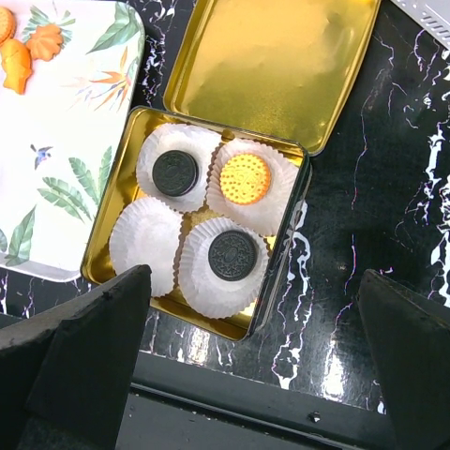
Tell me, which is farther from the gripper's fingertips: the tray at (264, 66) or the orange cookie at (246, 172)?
tray
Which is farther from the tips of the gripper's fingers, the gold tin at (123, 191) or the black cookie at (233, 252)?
gold tin
